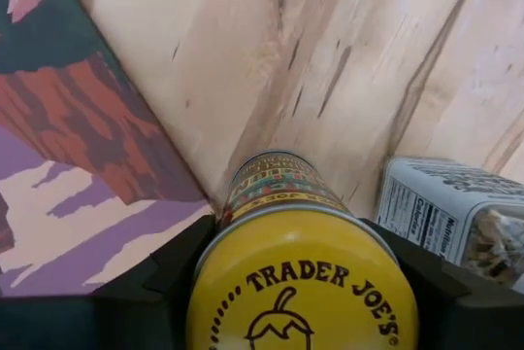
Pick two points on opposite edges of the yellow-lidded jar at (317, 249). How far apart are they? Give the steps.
Real size ≈ 4.1 cm
Edge pixels: (206, 249), (391, 249)
Size in pixels = 391 - 206 = 185 px
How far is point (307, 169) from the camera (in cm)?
13.1
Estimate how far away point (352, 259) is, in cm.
6.2
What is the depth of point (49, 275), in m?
0.175
